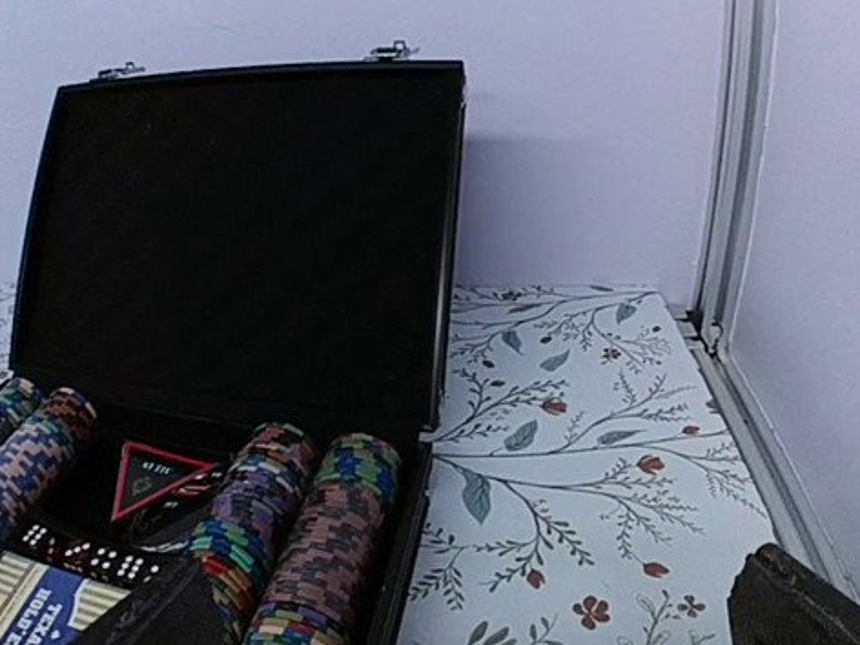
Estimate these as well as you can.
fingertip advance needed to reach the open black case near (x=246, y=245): 10.0in.
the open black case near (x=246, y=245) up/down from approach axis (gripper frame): Down 1.6in.
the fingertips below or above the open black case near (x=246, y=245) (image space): Below.
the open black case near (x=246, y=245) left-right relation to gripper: Left.
